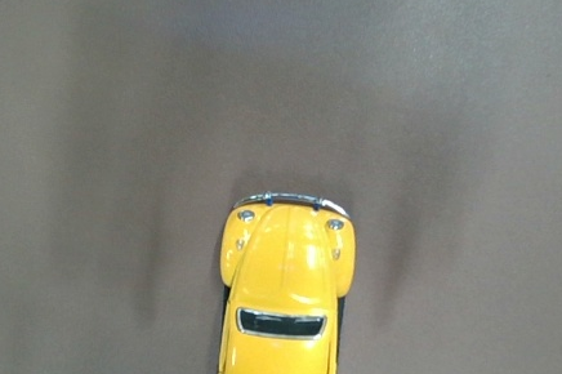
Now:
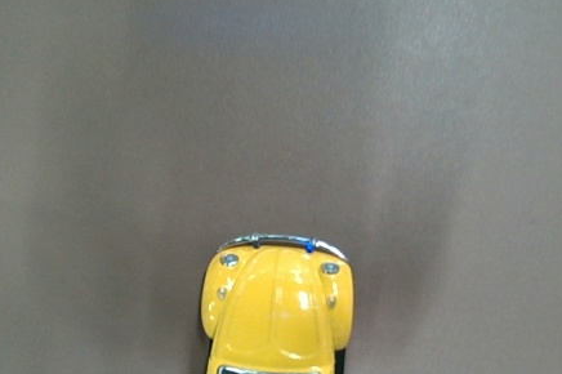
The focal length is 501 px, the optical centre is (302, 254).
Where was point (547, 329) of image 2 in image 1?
[545, 178]
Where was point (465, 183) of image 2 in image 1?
[491, 30]
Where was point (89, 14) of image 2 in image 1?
out of view
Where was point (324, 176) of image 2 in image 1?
[362, 5]
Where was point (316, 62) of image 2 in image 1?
out of view
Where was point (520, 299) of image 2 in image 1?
[525, 147]
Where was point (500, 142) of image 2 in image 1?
out of view
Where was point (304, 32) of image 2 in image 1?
out of view
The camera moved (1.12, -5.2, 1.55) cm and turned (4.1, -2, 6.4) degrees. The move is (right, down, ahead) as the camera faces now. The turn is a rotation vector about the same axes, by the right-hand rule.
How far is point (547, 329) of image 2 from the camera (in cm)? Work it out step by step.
In image 1: (545, 178)
Lens distortion: small
With the camera's turn undone = (545, 178) rotated by (-4.1, 2, -6.4) degrees = (556, 186)
Shift in y = 186 - 329 = -143 px
Pixels from centre = 186 - 254 = -68 px
Depth = (focal length × move down - pixels from centre × move ahead) / shift = (501 × (-5.2) - (-68) × 1.55) / (-143) = (-2605.2 - (-105.4)) / (-143) = -2499.8 / (-143) = 17.5 cm
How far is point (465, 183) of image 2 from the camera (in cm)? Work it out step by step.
In image 1: (491, 30)
Lens distortion: small
With the camera's turn undone = (491, 30) rotated by (-4.1, 2, -6.4) degrees = (481, 49)
Shift in y = 49 - 183 = -134 px
Pixels from centre = 49 - 254 = -205 px
Depth = (focal length × move down - pixels from centre × move ahead) / shift = (501 × (-5.2) - (-205) × 1.55) / (-134) = (-2605.2 - (-317.75)) / (-134) = -2287.45 / (-134) = 17.1 cm
